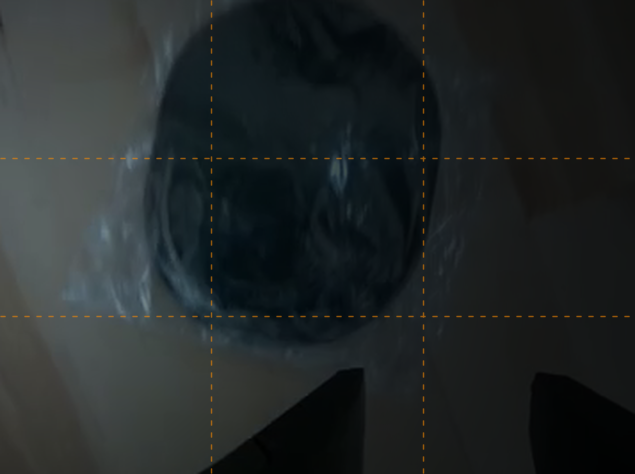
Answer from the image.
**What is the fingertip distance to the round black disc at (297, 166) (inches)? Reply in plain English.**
Distance from the fingertips to the round black disc at (297, 166): 3.1 in.

